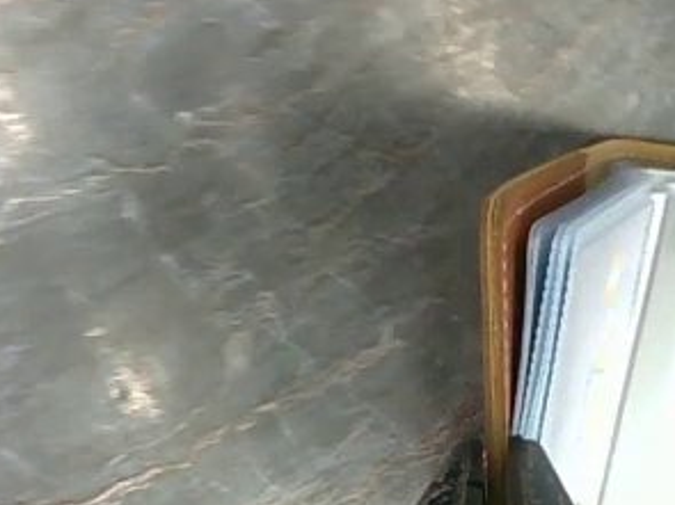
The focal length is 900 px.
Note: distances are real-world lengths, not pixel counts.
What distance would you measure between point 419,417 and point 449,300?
0.030 m

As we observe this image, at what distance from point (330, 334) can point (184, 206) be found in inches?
1.60

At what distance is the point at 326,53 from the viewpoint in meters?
0.177

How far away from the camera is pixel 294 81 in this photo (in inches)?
6.98

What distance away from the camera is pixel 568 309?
0.141 m

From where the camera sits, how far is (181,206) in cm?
18.2

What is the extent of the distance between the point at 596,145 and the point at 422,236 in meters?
0.043

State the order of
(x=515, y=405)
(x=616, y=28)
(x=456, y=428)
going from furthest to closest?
(x=456, y=428) → (x=616, y=28) → (x=515, y=405)

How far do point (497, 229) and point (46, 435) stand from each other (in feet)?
0.357

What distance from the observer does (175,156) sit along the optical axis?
0.586 feet

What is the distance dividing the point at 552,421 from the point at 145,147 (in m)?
0.090

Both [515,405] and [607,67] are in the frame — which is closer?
[515,405]

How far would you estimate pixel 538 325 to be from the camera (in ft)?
0.459

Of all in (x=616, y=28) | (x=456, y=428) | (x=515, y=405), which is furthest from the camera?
(x=456, y=428)

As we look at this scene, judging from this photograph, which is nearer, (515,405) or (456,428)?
(515,405)

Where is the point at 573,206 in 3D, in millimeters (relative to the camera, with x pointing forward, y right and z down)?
(148, 39, -8)

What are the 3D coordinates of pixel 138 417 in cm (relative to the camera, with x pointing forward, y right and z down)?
(19.5, -4.1, 3.5)

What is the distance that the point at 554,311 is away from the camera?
14.0cm

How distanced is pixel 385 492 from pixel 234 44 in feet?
0.350

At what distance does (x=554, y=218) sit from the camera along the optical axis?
0.141 m

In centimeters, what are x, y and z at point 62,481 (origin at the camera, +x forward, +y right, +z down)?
(19.8, -5.7, 4.9)

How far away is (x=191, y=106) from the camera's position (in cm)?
17.6
